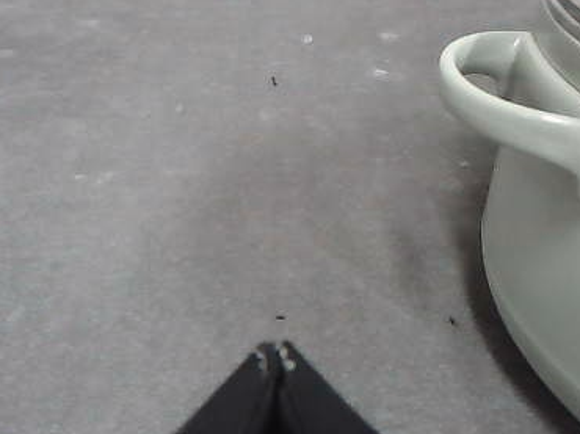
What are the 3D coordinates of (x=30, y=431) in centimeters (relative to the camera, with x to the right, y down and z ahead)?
(-9.6, 8.0, 26.2)

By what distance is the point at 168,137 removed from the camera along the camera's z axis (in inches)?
17.57

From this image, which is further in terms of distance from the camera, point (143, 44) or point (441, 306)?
point (143, 44)

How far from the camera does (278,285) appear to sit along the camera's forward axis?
1.075ft

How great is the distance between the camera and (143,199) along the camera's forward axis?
1.274 feet

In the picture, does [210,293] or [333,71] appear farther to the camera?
[333,71]

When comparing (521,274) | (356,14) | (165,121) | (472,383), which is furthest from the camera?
(356,14)

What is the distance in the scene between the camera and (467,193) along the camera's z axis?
0.389m

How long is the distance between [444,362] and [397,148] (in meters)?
0.175

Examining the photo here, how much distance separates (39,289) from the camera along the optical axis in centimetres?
32.7

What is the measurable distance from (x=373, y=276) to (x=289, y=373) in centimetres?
22.2

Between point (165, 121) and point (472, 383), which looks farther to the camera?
point (165, 121)

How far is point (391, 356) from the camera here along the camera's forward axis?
0.292 meters

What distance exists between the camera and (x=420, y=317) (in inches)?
12.21

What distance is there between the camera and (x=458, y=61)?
0.233 meters

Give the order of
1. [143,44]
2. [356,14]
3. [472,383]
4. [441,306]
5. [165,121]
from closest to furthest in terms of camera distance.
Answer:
[472,383] < [441,306] < [165,121] < [143,44] < [356,14]

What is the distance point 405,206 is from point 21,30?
0.398 metres

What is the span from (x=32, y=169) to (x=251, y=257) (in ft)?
0.514

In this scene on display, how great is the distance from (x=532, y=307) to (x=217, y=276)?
0.146 metres

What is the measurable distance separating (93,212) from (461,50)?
222 mm

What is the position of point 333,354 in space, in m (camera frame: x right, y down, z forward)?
(0.018, 0.057, 0.292)

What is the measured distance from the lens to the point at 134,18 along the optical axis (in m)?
0.626

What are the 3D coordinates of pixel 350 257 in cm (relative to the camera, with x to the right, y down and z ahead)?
(2.9, 2.0, 34.5)
